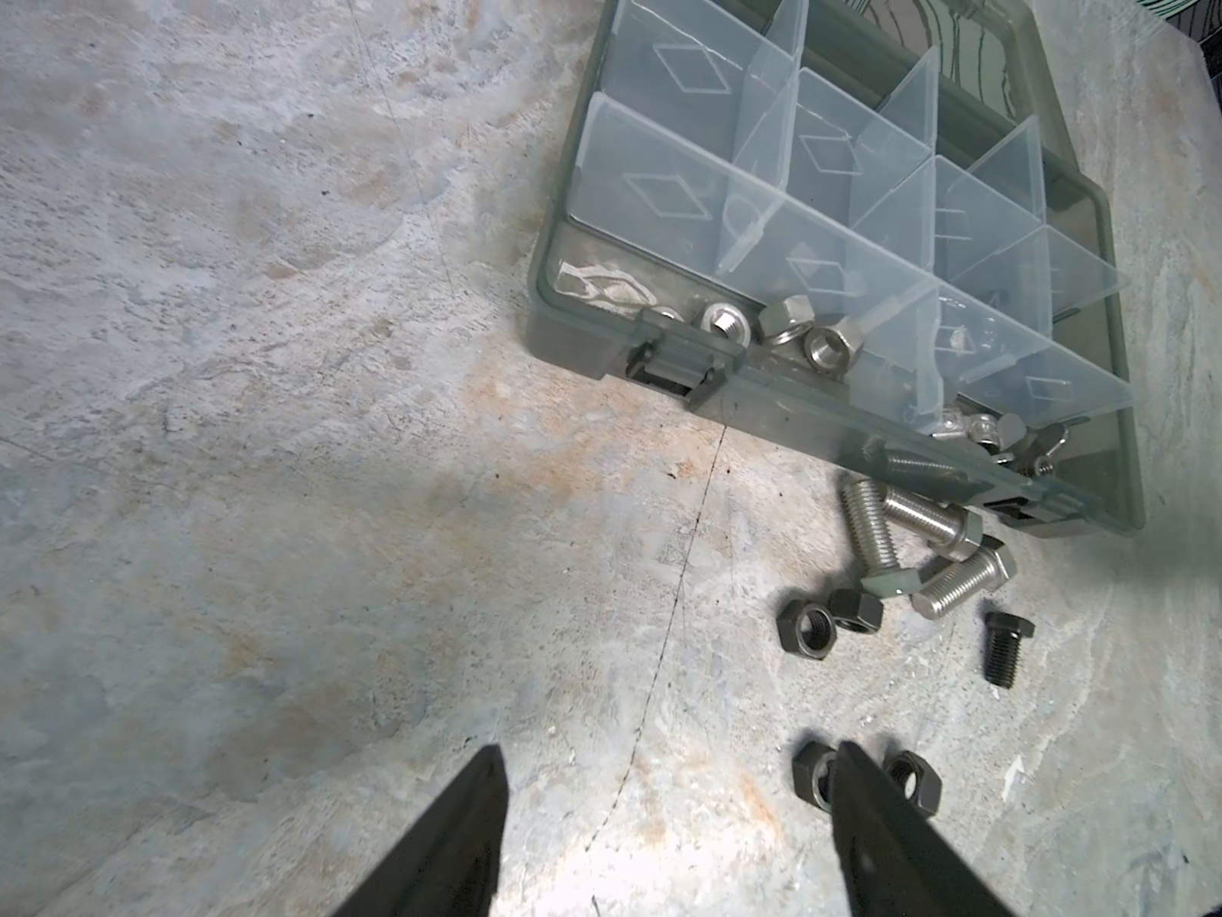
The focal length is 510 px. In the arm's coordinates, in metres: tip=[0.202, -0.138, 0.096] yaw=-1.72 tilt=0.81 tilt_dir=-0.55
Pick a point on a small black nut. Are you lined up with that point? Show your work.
Small black nut: pixel (906, 769)
Where the gripper would land if lowered vertically: (562, 699)
Gap right in the image ≈ 0.142 m
Gap up in the image ≈ -0.031 m
Image right, in the arm's axes = (cos(yaw), sin(yaw)) = (cos(-1.72), sin(-1.72)) = (-0.149, -0.989)
Image up, in the arm's axes = (-sin(yaw), cos(yaw)) = (0.989, -0.149)
Move = gap right × image right + gap up × image up = 0.142 × (-0.149, -0.989) + (-0.031) × (0.989, -0.149) = (-0.052, -0.136) m
Goal = tip + move = (0.202, -0.138) + (-0.052, -0.136) = (0.150, -0.274) m
Length of the move = √((-0.052)² + (-0.136)²) = 0.146 m
Lined up (within 0.02 m)? 0.146 ≥ 0.02, so no
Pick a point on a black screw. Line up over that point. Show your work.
Black screw: pixel (1009, 628)
Where the gripper would land if lowered vertically: (562, 699)
Gap right in the image ≈ 0.210 m
Gap up in the image ≈ 0.020 m
Image right, in the arm's axes = (cos(yaw), sin(yaw)) = (cos(-1.72), sin(-1.72)) = (-0.149, -0.989)
Image up, in the arm's axes = (-sin(yaw), cos(yaw)) = (0.989, -0.149)
Move = gap right × image right + gap up × image up = 0.210 × (-0.149, -0.989) + 0.020 × (0.989, -0.149) = (-0.012, -0.211) m
Goal = tip + move = (0.202, -0.138) + (-0.012, -0.211) = (0.190, -0.349) m
Length of the move = √((-0.012)² + (-0.211)²) = 0.211 m
Already lined up (within 0.02 m)? 0.211 ≥ 0.02, so no
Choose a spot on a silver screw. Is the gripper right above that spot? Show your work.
Silver screw: pixel (988, 568)
Where the gripper would land if lowered vertically: (562, 699)
Gap right in the image ≈ 0.194 m
Gap up in the image ≈ 0.046 m
Image right, in the arm's axes = (cos(yaw), sin(yaw)) = (cos(-1.72), sin(-1.72)) = (-0.149, -0.989)
Image up, in the arm's axes = (-sin(yaw), cos(yaw)) = (0.989, -0.149)
Move = gap right × image right + gap up × image up = 0.194 × (-0.149, -0.989) + 0.046 × (0.989, -0.149) = (0.017, -0.199) m
Goal = tip + move = (0.202, -0.138) + (0.017, -0.199) = (0.219, -0.337) m
Length of the move = √(0.017² + (-0.199)²) = 0.200 m
Lined up (within 0.02 m)? 0.200 ≥ 0.02, so no
